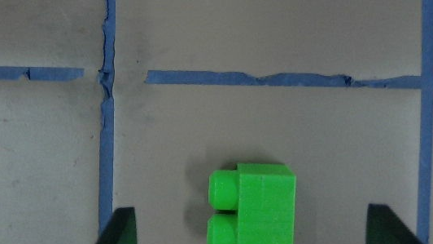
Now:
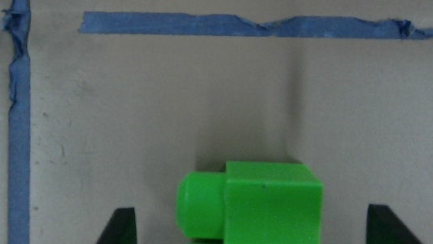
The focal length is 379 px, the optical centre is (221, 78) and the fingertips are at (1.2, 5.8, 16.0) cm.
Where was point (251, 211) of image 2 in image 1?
[253, 193]
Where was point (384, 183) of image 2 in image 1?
[336, 175]
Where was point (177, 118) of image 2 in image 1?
[207, 136]
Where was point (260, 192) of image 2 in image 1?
[258, 182]
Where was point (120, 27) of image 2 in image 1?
[171, 79]
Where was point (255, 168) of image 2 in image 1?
[255, 167]
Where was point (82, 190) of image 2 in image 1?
[146, 182]
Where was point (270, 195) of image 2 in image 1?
[265, 183]
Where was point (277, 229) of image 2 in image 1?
[269, 203]
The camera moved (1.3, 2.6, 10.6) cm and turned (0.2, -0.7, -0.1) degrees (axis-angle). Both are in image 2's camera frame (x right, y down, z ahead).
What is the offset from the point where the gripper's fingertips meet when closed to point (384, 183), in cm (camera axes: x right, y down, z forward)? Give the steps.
Same point in image 1: (336, 175)
Lens distortion: small
Corrected for the turn = (336, 175) rotated by (-0.2, 0.7, 0.1) degrees = (341, 177)
Shift in x = 341 − 384 = -43 px
Pixels from centre = 341 − 221 = 120 px
Depth = (focal length × move right − pixels from centre × move ahead) / shift = (379 × 1.3 − 120 × 10.6) / (-43) = (492.7 − 1272) / (-43) = -779.3 / (-43) = 18.1 cm
Right of the camera = (x − centre x) × depth / focal length = (384 − 221) × 18.1 / 379 = 7.8 cm
Down from the camera = (y − centre y) × depth / focal length = (183 − 78) × 18.1 / 379 = 5.0 cm
From the fingertips = (right, down, depth) − fingertips = (7.8, 5.0, 18.1) − (1.2, 5.8, 16.0) = (6.6, -0.8, 2.1) cm
Between the fingers? no
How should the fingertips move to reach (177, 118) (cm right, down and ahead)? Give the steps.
Same point in image 1: (207, 136)
Lens distortion: small
Corrected for the turn = (207, 136) rotated by (-0.2, 0.7, 0.1) degrees = (212, 137)
Shift in x = 212 − 177 = 35 px
Pixels from centre = 212 − 221 = -9 px
Depth = (focal length × move right − pixels from centre × move ahead) / shift = (379 × 1.3 − (-9) × 10.6) / 35 = (492.7 − (-95.4)) / 35 = 588.1 / 35 = 16.8 cm
Right of the camera = (x − centre x) × depth / focal length = (177 − 221) × 16.8 / 379 = -2.0 cm
Down from the camera = (y − centre y) × depth / focal length = (118 − 78) × 16.8 / 379 = 1.8 cm
From the fingertips = (right, down, depth) − fingertips = (-2.0, 1.8, 16.8) − (1.2, 5.8, 16.0) = (-3.2, -4.0, 0.8) cm
Between the fingers? no
